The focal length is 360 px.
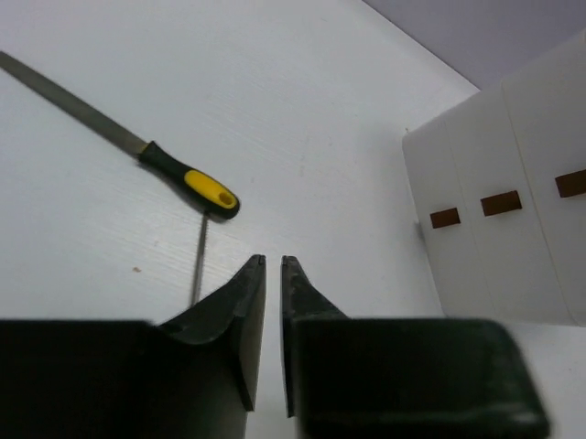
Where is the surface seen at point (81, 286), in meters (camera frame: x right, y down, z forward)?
(-0.178, 0.056, 0.310)

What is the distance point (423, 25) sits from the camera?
1.806 ft

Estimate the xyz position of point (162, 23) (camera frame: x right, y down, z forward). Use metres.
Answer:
(-0.137, -0.222, 0.395)

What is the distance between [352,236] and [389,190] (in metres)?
0.091

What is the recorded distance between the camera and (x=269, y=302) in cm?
37.8

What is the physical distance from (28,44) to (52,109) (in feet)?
0.220

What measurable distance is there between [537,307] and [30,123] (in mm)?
525

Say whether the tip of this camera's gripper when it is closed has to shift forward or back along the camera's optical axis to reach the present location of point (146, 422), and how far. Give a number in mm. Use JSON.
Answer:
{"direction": "back", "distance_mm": 109}

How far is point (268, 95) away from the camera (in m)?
0.433

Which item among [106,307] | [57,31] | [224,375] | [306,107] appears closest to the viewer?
[224,375]

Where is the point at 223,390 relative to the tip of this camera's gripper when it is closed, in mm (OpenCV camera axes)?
(-6, 15, -82)

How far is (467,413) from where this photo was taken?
2.9 centimetres

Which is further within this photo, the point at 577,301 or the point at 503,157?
the point at 503,157

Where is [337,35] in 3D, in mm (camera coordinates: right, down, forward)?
(72, -264, 502)

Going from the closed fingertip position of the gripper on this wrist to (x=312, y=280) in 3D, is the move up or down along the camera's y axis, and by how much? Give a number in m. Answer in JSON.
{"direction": "down", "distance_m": 0.048}

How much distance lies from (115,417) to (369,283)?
0.422 metres

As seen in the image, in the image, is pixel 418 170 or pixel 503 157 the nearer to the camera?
pixel 503 157

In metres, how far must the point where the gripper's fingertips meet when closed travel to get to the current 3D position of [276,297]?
0.241

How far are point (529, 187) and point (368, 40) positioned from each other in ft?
1.026

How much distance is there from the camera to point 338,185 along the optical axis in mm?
447

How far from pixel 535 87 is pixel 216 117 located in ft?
1.064

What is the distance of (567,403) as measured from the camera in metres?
0.538

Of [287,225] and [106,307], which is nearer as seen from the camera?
[106,307]

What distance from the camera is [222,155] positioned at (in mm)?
391

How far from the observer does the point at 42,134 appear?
0.323m

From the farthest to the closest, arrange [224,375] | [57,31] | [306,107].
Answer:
1. [306,107]
2. [57,31]
3. [224,375]

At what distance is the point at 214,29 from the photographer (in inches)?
16.58
